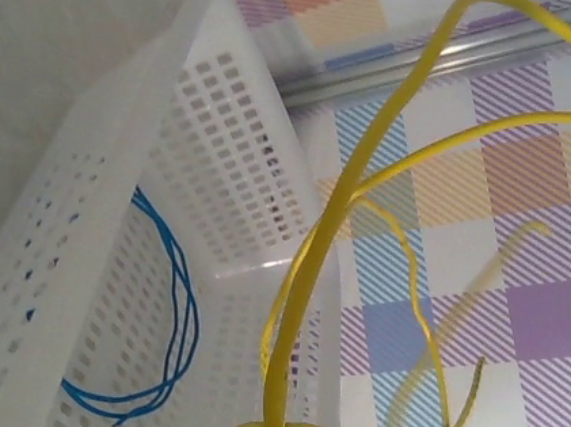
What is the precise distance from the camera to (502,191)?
0.657 metres

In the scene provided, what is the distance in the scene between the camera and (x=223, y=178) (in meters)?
0.382

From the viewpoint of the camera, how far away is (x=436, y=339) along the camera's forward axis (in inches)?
25.81

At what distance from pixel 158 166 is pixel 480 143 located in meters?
0.453

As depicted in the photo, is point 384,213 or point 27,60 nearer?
point 27,60

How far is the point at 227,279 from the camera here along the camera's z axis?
0.441 metres

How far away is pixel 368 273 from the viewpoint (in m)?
0.692

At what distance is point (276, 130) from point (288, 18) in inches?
10.10

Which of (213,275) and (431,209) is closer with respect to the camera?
(213,275)

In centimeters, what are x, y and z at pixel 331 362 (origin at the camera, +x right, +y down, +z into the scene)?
(3.4, 11.1, 38.9)

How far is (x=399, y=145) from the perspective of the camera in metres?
0.702

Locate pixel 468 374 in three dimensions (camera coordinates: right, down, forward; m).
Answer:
(0.223, 0.196, 0.638)

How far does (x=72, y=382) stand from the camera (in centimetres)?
26.7

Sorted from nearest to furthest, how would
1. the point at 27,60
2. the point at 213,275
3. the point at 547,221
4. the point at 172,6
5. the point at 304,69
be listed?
the point at 27,60, the point at 213,275, the point at 172,6, the point at 547,221, the point at 304,69

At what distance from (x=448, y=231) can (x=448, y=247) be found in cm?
2.0

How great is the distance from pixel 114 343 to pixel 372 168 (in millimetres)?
475

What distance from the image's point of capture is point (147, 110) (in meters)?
0.198

